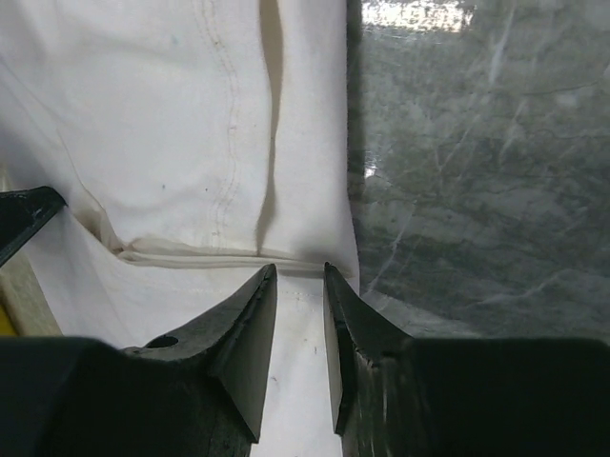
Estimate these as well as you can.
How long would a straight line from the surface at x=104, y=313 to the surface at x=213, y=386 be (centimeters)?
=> roughly 24.7 centimeters
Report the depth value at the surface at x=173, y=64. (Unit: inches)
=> roughly 5.5 inches
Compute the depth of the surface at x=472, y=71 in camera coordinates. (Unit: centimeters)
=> roughly 10.0 centimeters
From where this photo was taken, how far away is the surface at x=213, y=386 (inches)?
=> roughly 2.4 inches
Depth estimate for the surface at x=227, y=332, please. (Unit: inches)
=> roughly 3.2 inches
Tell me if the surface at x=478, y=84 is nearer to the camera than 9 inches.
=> yes
